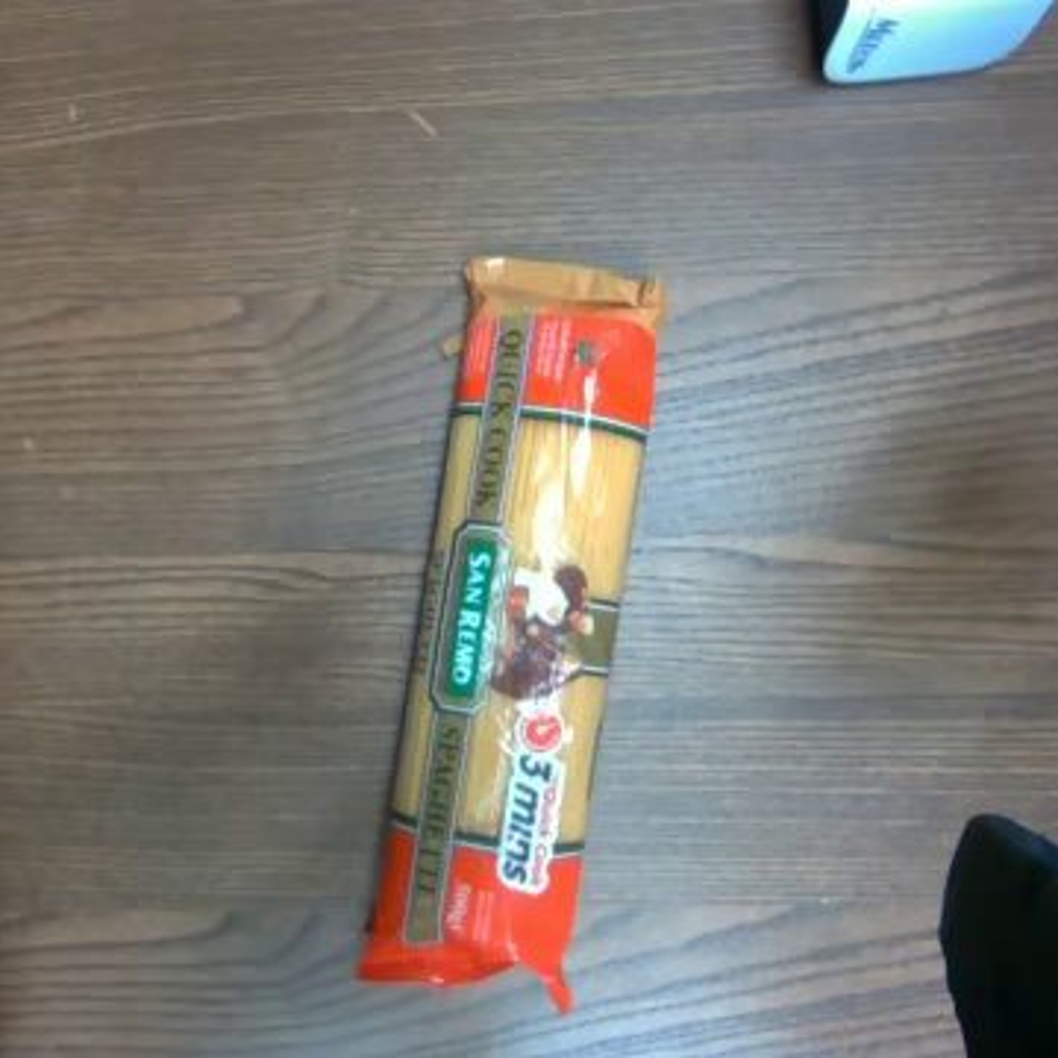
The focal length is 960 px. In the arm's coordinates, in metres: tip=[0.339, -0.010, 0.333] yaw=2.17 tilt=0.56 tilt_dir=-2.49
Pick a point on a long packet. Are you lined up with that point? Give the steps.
Long packet: at (521, 603)
Where the gripper would land: (443, 685)
Gap right in the picture ~ 0.032 m
Gap up in the picture ~ 0.035 m
Picture right, in the arm's axes = (cos(yaw), sin(yaw)) = (cos(2.17), sin(2.17)) = (-0.564, 0.826)
Picture up, in the arm's axes = (-sin(yaw), cos(yaw)) = (-0.826, -0.564)
Move = gap right * picture right + gap up * picture up = 0.032 * (-0.564, 0.826) + 0.035 * (-0.826, -0.564) = (-0.047, 0.007) m
New position = tip + move = (0.339, -0.010) + (-0.047, 0.007) = (0.292, -0.003) m
Length of the move = sqrt((-0.047)**2 + 0.007**2) = 0.048 m
Lined up (within 0.02 m)? 0.048 >= 0.02, so no
